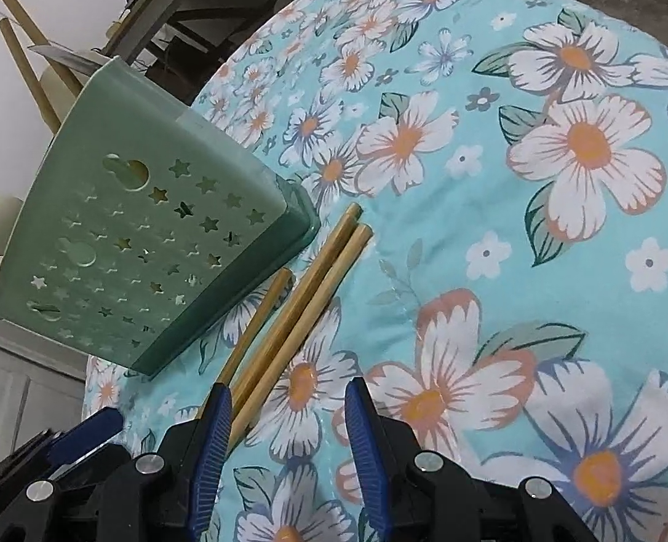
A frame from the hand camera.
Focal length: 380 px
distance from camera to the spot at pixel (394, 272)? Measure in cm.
15.5 centimeters.

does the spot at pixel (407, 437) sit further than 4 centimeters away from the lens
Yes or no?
yes

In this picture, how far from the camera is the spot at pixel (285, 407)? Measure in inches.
Around 6.3 inches.

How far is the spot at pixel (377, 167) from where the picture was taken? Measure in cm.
That's 19.4 centimeters.

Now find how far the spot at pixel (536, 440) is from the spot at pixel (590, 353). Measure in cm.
approx 3.0 centimeters

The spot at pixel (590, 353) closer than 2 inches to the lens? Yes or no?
no

